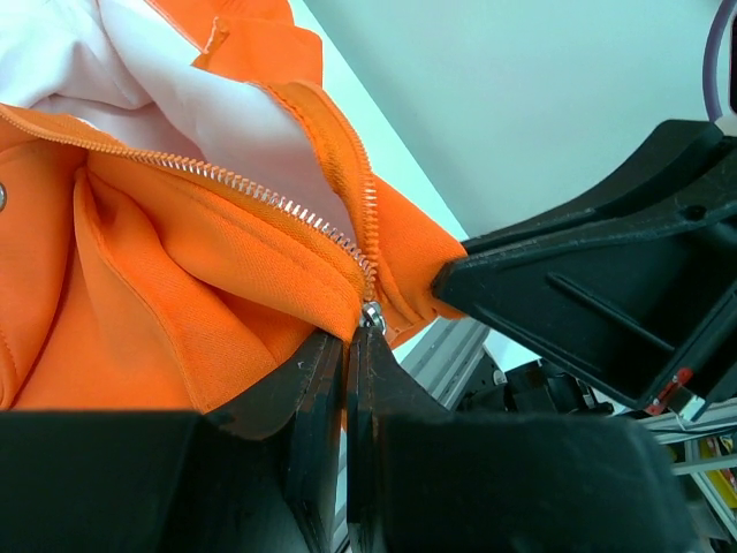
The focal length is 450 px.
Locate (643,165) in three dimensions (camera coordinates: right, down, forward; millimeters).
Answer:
(103, -44, 164)

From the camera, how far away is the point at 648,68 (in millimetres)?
574

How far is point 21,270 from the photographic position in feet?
0.565

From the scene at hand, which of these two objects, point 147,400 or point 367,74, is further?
point 367,74

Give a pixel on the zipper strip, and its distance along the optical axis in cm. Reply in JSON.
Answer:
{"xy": [250, 191], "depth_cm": 12.8}

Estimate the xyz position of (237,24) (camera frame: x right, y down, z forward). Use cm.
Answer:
(-14.3, -29.3, 50.4)

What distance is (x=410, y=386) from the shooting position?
9.3cm

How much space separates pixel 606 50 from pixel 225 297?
65.7 cm

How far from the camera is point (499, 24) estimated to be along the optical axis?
0.643m

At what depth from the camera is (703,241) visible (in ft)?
0.462

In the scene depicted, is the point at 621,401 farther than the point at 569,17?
No

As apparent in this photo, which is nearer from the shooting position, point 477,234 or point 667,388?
point 667,388

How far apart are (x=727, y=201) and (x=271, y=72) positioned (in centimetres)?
48.4

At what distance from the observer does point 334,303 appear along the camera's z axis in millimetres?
127

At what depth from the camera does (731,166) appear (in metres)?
0.142

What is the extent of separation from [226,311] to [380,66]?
0.721 meters

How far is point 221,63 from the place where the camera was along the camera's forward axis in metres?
0.475

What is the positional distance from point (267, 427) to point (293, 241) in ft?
0.228
